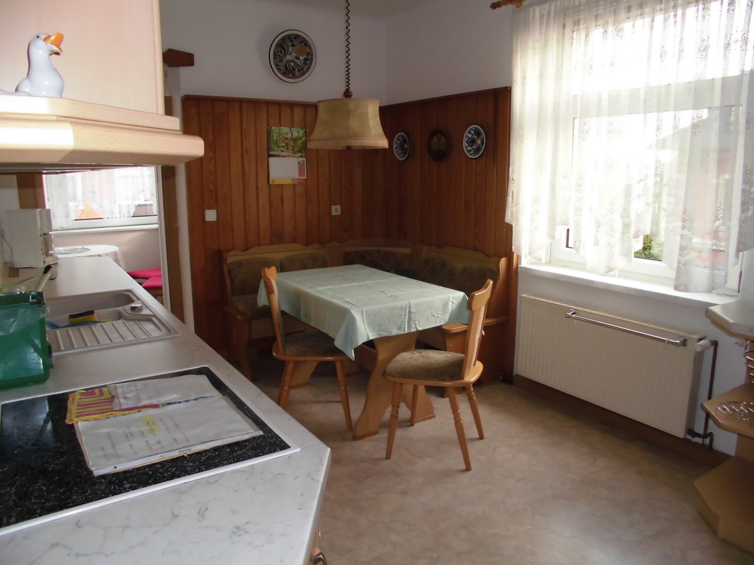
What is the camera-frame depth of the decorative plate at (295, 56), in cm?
431.7
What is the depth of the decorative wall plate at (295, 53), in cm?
431.7
